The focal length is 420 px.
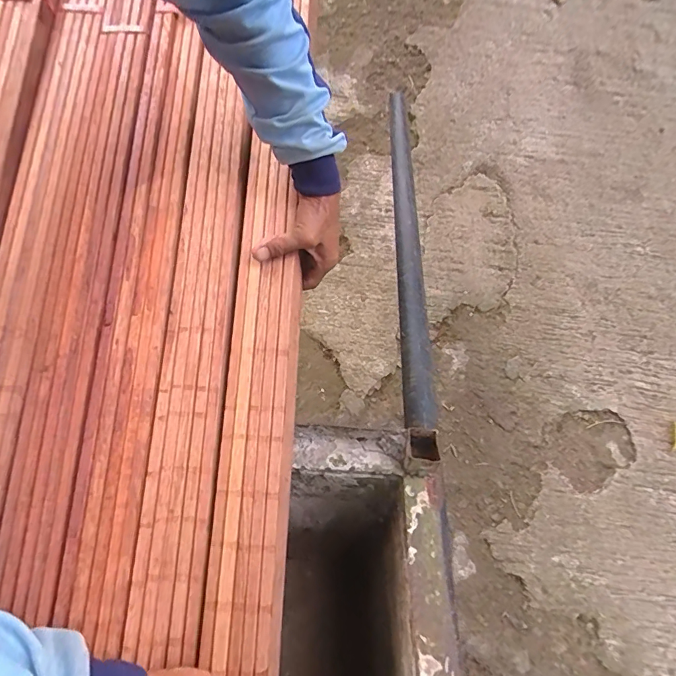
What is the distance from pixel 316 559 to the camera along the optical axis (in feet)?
2.497

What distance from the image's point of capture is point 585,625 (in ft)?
2.983

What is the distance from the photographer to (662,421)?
1.020m

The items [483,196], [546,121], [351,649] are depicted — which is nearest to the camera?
[351,649]

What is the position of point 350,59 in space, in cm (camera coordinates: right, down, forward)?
(4.1, -93.4, 142.7)

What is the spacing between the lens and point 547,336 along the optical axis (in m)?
1.097

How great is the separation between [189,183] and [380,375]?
2.329 ft

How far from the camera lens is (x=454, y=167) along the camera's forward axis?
4.175 feet

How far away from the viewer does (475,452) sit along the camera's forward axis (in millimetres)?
1020

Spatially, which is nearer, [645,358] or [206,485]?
[206,485]

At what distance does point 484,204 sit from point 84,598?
122.6 cm

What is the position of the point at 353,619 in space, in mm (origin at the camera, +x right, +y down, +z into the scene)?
(26, 468, 706)

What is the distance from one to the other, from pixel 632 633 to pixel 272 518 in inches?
38.51

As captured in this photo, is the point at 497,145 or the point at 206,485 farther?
the point at 497,145

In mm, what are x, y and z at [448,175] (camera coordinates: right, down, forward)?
(330, -484, 1266)

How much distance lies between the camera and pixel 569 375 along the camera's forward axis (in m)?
1.069

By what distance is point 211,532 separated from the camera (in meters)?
0.389

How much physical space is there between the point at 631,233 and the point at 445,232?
0.491 m

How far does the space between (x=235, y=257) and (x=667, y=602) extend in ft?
3.791

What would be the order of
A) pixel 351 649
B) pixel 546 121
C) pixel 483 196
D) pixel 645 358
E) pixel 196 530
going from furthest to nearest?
pixel 546 121
pixel 483 196
pixel 645 358
pixel 351 649
pixel 196 530

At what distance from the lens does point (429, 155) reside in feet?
4.231

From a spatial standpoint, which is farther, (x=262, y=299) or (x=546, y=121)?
(x=546, y=121)

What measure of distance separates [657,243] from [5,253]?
138.6 cm
